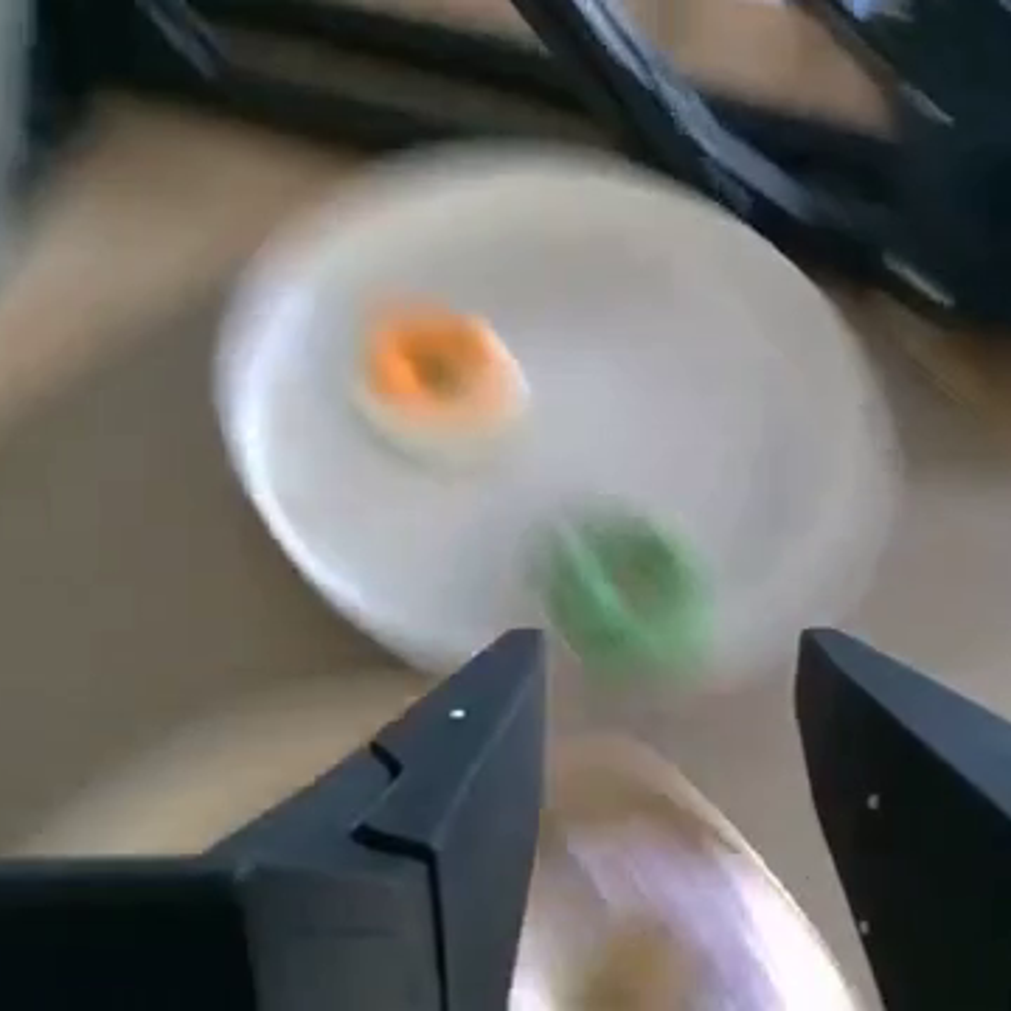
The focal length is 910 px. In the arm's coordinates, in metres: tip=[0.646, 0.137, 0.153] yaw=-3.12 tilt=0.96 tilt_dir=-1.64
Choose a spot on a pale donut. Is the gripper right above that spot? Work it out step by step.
Pale donut: at (627, 900)
Going straight down, the gripper lands at: (593, 867)
Error right in the picture ~ 0.007 m
Error up in the picture ~ -0.007 m
Picture right, in the arm's axes = (cos(yaw), sin(yaw)) = (cos(-3.12), sin(-3.12)) = (-1.000, -0.022)
Picture up, in the arm's axes = (-sin(yaw), cos(yaw)) = (0.022, -1.000)
Move = error right * picture right + error up * picture up = 0.007 * (-1.000, -0.022) + (-0.007) * (0.022, -1.000) = (-0.007, 0.007) m
Target = tip + move = (0.646, 0.137) + (-0.007, 0.007) = (0.639, 0.144) m
Length of the move = sqrt((-0.007)**2 + 0.007**2) = 0.010 m
Lined up (within 0.02 m)? 0.010 < 0.02, so yes
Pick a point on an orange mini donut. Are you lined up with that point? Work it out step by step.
Orange mini donut: at (439, 372)
Going straight down, the gripper lands at: (593, 867)
Error right in the picture ~ -0.047 m
Error up in the picture ~ 0.147 m
Picture right, in the arm's axes = (cos(yaw), sin(yaw)) = (cos(-3.12), sin(-3.12)) = (-1.000, -0.022)
Picture up, in the arm's axes = (-sin(yaw), cos(yaw)) = (0.022, -1.000)
Move = error right * picture right + error up * picture up = -0.047 * (-1.000, -0.022) + 0.147 * (0.022, -1.000) = (0.050, -0.146) m
Target = tip + move = (0.646, 0.137) + (0.050, -0.146) = (0.696, -0.009) m
Length of the move = sqrt(0.050**2 + (-0.146)**2) = 0.154 m
Lined up (within 0.02 m)? 0.154 >= 0.02, so no
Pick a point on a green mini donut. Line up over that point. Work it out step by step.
Green mini donut: at (627, 579)
Going straight down, the gripper lands at: (593, 867)
Error right in the picture ~ 0.011 m
Error up in the picture ~ 0.079 m
Picture right, in the arm's axes = (cos(yaw), sin(yaw)) = (cos(-3.12), sin(-3.12)) = (-1.000, -0.022)
Picture up, in the arm's axes = (-sin(yaw), cos(yaw)) = (0.022, -1.000)
Move = error right * picture right + error up * picture up = 0.011 * (-1.000, -0.022) + 0.079 * (0.022, -1.000) = (-0.009, -0.079) m
Target = tip + move = (0.646, 0.137) + (-0.009, -0.079) = (0.637, 0.058) m
Length of the move = sqrt((-0.009)**2 + (-0.079)**2) = 0.080 m
Lined up to begin with (within 0.02 m)? 0.080 >= 0.02, so no
